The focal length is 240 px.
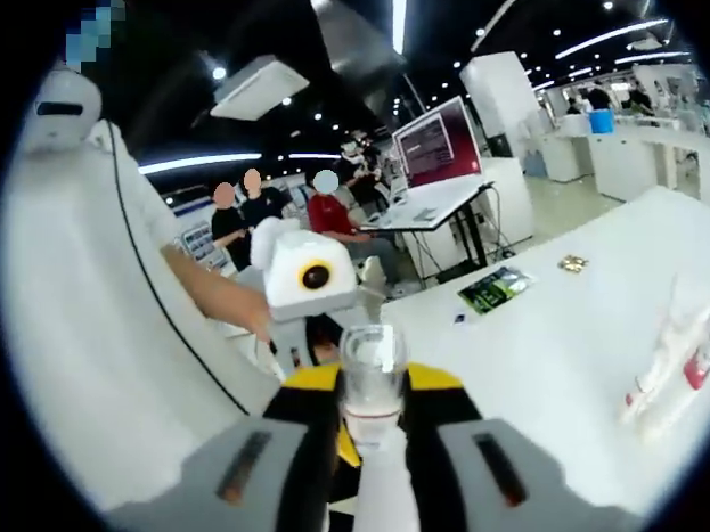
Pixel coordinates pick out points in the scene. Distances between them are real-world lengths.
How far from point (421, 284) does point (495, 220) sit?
0.86 metres

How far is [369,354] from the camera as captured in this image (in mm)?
113

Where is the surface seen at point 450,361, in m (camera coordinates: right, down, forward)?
(0.157, 0.162, 0.354)

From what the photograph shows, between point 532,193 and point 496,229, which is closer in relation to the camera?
point 496,229

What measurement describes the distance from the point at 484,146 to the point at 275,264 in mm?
5597

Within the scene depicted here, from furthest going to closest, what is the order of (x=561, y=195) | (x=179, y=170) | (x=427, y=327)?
1. (x=179, y=170)
2. (x=561, y=195)
3. (x=427, y=327)

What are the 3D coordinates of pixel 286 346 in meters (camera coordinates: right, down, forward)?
(-0.054, 0.064, 0.176)

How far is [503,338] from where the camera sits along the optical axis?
332 millimetres

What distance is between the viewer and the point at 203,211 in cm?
402.5

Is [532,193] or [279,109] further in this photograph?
[279,109]

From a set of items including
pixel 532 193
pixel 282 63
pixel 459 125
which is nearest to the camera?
pixel 459 125

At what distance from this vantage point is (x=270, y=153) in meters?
4.73

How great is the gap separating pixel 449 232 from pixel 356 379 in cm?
187.2

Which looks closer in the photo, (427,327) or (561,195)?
(427,327)

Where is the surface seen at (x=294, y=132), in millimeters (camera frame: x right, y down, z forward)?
(-1331, -2822, 4417)

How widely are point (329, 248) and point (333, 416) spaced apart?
0.12 m

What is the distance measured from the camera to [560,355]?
9.24 inches

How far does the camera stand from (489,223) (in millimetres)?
1864

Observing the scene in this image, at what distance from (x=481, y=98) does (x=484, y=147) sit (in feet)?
3.87

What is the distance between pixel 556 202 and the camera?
2047 millimetres

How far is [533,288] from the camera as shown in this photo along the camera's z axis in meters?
0.38

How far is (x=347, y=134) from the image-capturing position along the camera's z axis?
4507 millimetres

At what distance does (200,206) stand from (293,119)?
250.4cm
